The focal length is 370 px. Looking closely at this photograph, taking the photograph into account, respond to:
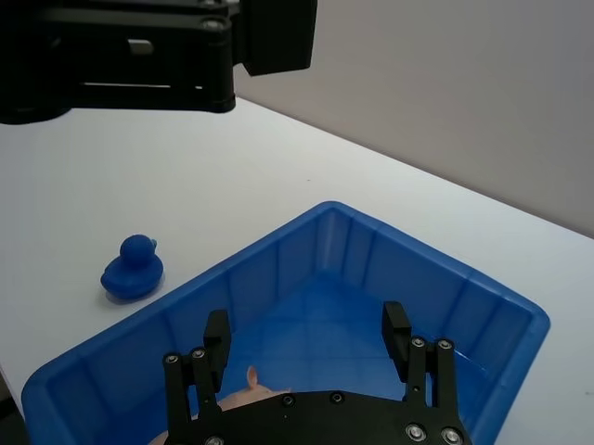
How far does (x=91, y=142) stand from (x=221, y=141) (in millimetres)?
186

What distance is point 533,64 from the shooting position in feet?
1.256

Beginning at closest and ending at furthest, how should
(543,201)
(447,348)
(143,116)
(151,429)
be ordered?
(447,348) → (151,429) → (543,201) → (143,116)

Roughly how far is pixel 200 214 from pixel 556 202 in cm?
41.1

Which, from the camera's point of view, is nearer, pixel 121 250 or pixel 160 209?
pixel 121 250

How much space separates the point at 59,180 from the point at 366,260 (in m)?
0.390

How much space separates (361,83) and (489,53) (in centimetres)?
17.6

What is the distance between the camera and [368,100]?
0.535 meters

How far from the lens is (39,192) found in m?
0.428

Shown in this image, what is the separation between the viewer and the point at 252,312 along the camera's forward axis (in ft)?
0.924

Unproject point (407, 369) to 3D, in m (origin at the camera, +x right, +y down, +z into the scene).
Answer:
(0.045, 0.059, 0.146)

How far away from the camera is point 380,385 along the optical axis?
0.829 ft

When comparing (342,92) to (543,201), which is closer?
(543,201)

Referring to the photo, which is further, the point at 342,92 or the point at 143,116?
the point at 143,116

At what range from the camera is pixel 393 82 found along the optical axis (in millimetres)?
498

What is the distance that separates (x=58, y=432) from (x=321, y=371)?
159mm

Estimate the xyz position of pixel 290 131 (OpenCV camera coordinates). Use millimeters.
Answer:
(-9, -149, 595)

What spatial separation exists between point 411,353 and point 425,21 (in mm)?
431

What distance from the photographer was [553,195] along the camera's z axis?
16.57 inches

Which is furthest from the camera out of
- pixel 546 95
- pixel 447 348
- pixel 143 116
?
pixel 143 116

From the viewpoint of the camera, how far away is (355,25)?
0.499m

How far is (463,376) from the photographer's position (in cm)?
26.2

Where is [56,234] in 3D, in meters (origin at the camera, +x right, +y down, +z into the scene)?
(-0.246, 0.011, 0.372)
